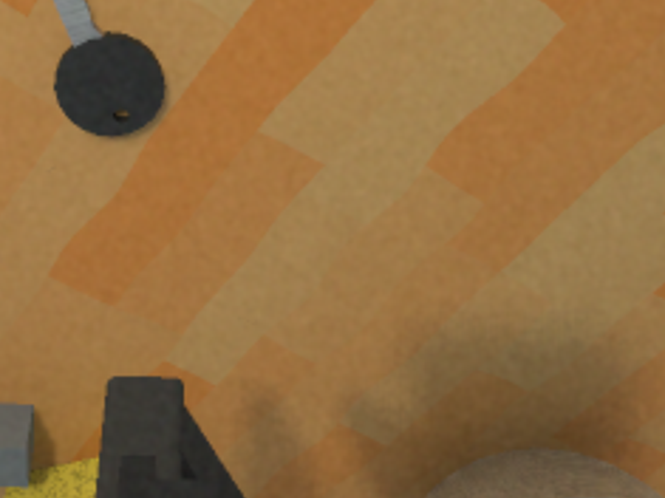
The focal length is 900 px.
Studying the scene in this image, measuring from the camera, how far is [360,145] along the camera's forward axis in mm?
243

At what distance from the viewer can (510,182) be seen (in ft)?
0.848

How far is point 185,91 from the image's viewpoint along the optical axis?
225 millimetres

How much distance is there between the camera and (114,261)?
0.254 m

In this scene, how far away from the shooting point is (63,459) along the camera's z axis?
30.1cm

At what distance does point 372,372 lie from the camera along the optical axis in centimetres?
29.6

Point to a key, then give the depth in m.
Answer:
[94,52], 0.211 m

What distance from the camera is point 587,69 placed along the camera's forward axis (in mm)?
241
